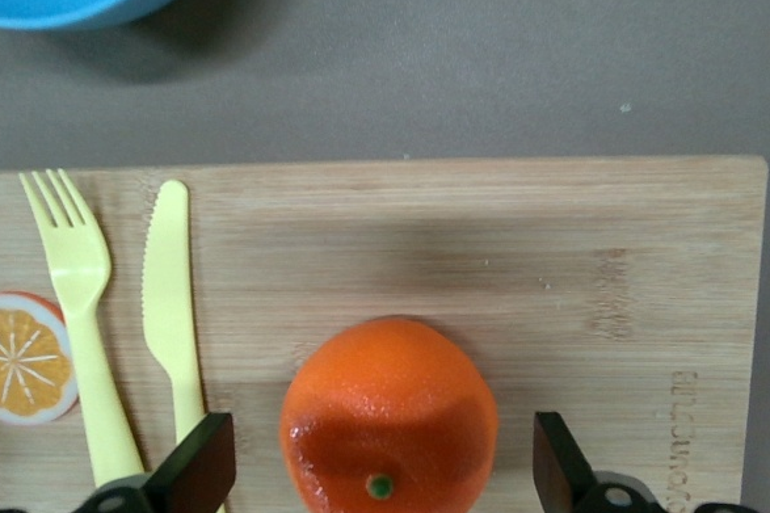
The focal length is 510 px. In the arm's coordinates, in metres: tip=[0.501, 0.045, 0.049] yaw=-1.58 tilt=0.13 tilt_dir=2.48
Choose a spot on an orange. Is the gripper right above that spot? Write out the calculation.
Orange: at (388, 428)
Where the gripper would land: (385, 423)
Offset right in the picture: about 0.002 m
Offset up in the picture: about 0.003 m
Picture right, in the arm's axes = (cos(yaw), sin(yaw)) = (cos(-1.58), sin(-1.58)) = (-0.009, -1.000)
Picture up, in the arm's axes = (-sin(yaw), cos(yaw)) = (1.000, -0.009)
Move = offset right * picture right + offset up * picture up = 0.002 * (-0.009, -1.000) + 0.003 * (1.000, -0.009) = (0.003, -0.002) m
Goal = tip + move = (0.501, 0.045) + (0.003, -0.002) = (0.504, 0.043) m
Length of the move = sqrt(0.003^2 + (-0.002)^2) = 0.004 m
Lined up (within 0.02 m)? 0.004 < 0.02, so yes
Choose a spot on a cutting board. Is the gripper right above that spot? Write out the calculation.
Cutting board: at (592, 281)
Where the gripper would land: (385, 423)
Offset right in the picture: about 0.076 m
Offset up in the picture: about 0.035 m
Picture right, in the arm's axes = (cos(yaw), sin(yaw)) = (cos(-1.58), sin(-1.58)) = (-0.009, -1.000)
Picture up, in the arm's axes = (-sin(yaw), cos(yaw)) = (1.000, -0.009)
Move = offset right * picture right + offset up * picture up = 0.076 * (-0.009, -1.000) + 0.035 * (1.000, -0.009) = (0.034, -0.076) m
Goal = tip + move = (0.501, 0.045) + (0.034, -0.076) = (0.535, -0.031) m
Length of the move = sqrt(0.034^2 + (-0.076)^2) = 0.083 m
Lined up (within 0.02 m)? 0.083 >= 0.02, so no
